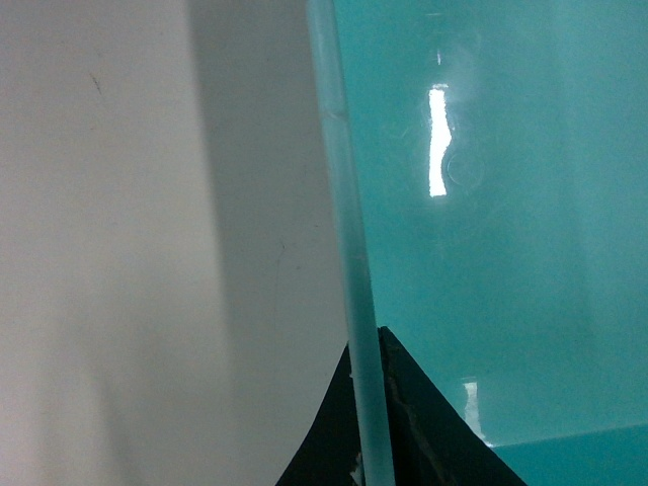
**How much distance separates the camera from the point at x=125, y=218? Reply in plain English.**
The depth of the point at x=125, y=218 is 16.5 centimeters.

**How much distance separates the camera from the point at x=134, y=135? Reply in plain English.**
The depth of the point at x=134, y=135 is 16.7 centimeters.

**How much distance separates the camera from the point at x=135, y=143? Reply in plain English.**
The depth of the point at x=135, y=143 is 16.7 centimeters.

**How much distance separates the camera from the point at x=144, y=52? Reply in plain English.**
The depth of the point at x=144, y=52 is 15.6 centimeters.

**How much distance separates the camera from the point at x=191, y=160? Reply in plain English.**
The depth of the point at x=191, y=160 is 16.8 centimeters.

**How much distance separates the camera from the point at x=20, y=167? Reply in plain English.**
The depth of the point at x=20, y=167 is 16.3 centimeters.

